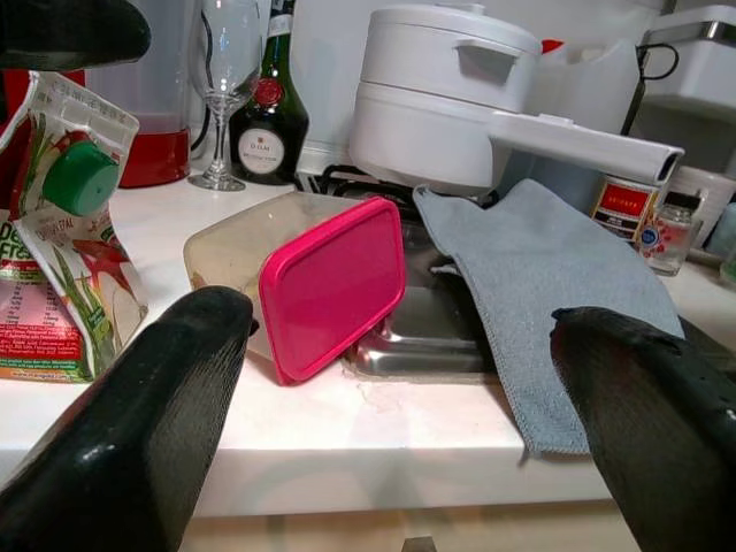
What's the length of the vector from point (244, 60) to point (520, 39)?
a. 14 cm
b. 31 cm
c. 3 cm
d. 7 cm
b
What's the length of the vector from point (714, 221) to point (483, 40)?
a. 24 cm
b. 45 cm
b
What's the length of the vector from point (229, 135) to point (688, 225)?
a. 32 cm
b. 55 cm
b
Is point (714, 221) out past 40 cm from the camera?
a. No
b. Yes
b
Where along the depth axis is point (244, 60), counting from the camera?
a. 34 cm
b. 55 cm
b
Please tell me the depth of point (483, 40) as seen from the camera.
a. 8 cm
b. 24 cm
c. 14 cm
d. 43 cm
d
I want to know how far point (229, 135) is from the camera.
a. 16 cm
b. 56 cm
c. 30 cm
b
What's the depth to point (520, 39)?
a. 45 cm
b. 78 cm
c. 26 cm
a
